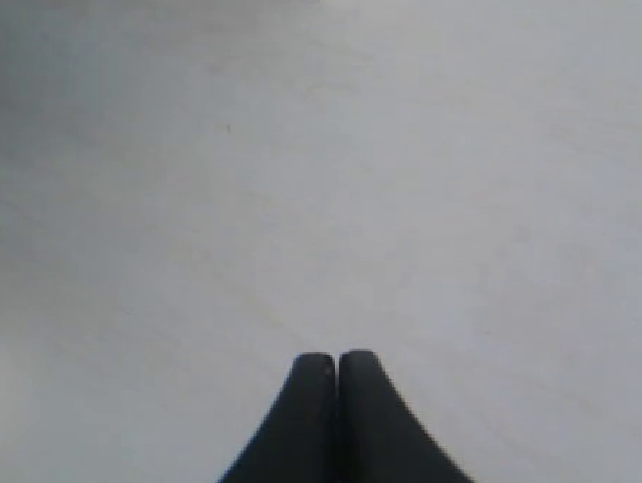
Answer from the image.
Estimate depth: the spot at (349, 15). Measure in m. Format: JSON
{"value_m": 0.211}
I need to know: is the spot at (606, 17) over 0.094 m from the camera? Format: JSON
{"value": true}
What distance separates the spot at (283, 347) from the camera, in m? Format: JSON
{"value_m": 0.228}
